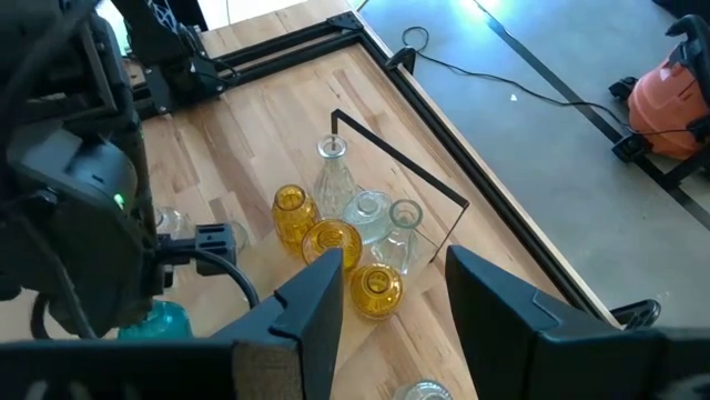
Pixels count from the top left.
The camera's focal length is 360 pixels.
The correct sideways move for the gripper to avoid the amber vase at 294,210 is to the right.
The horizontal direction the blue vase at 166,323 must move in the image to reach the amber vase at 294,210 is right.
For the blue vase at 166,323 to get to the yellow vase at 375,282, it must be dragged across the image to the right.
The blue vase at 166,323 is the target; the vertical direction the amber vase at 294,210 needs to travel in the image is down.
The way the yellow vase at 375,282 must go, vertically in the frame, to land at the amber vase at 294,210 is up.
